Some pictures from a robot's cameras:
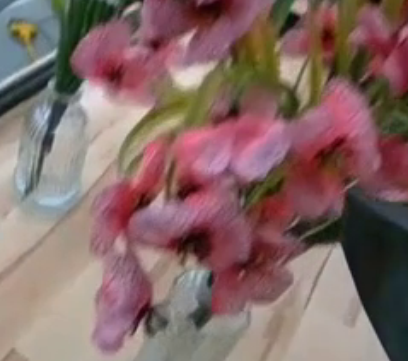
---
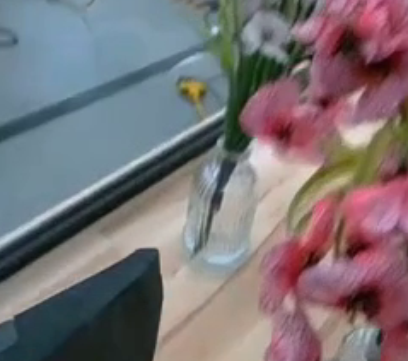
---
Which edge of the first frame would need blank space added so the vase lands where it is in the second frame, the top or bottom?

top

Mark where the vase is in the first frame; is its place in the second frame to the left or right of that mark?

right

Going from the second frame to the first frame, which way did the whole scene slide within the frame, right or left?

left

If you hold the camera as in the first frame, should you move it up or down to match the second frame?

up

